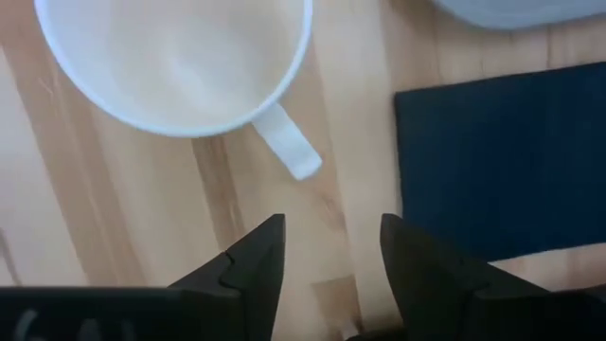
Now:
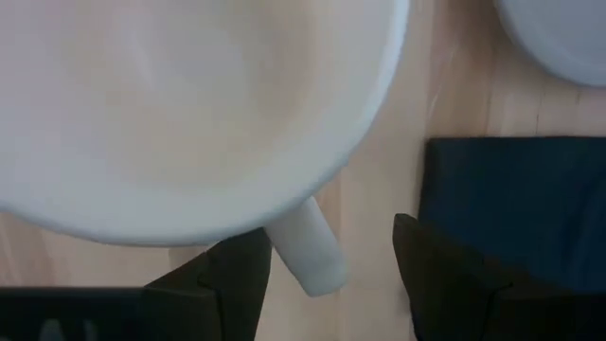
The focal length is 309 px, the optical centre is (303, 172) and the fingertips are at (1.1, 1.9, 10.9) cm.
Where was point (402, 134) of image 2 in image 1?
[373, 94]
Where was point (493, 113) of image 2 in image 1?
[443, 67]
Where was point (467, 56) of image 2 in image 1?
[409, 27]
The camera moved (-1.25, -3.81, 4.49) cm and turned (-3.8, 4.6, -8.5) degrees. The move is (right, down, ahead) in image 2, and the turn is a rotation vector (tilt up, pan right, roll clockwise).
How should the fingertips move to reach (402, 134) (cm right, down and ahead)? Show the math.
In image 1: (373, 94)
Lens distortion: small
With the camera's turn undone = (373, 94) rotated by (3.8, -4.6, 8.5) degrees = (361, 83)
Shift in y = 83 - 134 = -51 px
Pixels from centre = 83 - 172 = -89 px
Depth = (focal length × move down - pixels from centre × move ahead) / shift = (309 × (-3.81) - (-89) × 4.49) / (-51) = (-1177.29 - (-399.61)) / (-51) = -777.68 / (-51) = 15.2 cm
Right of the camera = (x - centre x) × depth / focal length = (402 - 303) × 15.2 / 309 = 4.9 cm
Down from the camera = (y - centre y) × depth / focal length = (134 - 172) × 15.2 / 309 = -1.9 cm
From the fingertips = (right, down, depth) - fingertips = (4.9, -1.9, 15.2) - (1.1, 1.9, 10.9) = (3.8, -3.8, 4.3) cm
Between the fingers? no
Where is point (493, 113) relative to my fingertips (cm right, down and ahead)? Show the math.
In image 1: (443, 67)
Lens distortion: small
With the camera's turn undone = (443, 67) rotated by (3.8, -4.6, 8.5) degrees = (432, 68)
Shift in x = 432 - 493 = -61 px
Pixels from centre = 432 - 303 = 129 px
Depth = (focal length × move right - pixels from centre × move ahead) / shift = (309 × (-1.25) - 129 × 4.49) / (-61) = (-386.25 - 579.21) / (-61) = -965.46 / (-61) = 15.8 cm
Right of the camera = (x - centre x) × depth / focal length = (493 - 303) × 15.8 / 309 = 9.7 cm
Down from the camera = (y - centre y) × depth / focal length = (113 - 172) × 15.8 / 309 = -3.0 cm
From the fingertips = (right, down, depth) - fingertips = (9.7, -3.0, 15.8) - (1.1, 1.9, 10.9) = (8.6, -4.9, 4.9) cm
Between the fingers? no
